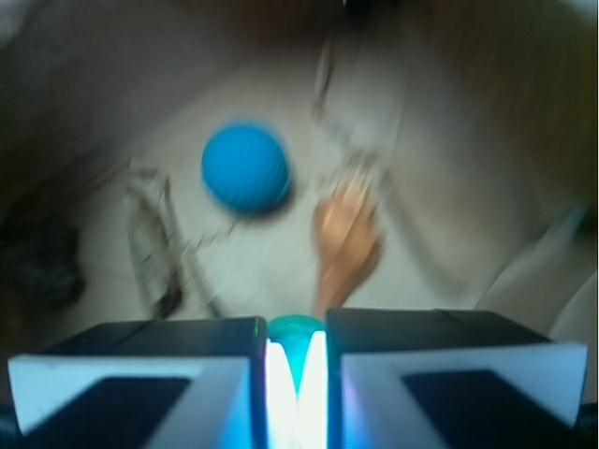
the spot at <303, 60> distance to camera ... 165 millimeters
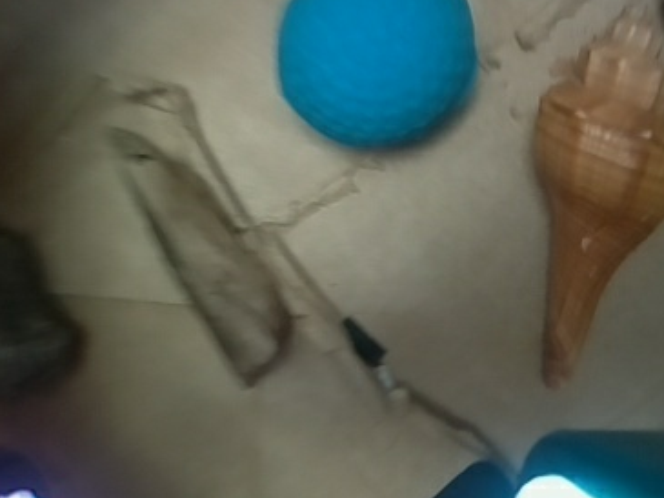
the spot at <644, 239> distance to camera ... 142 millimeters
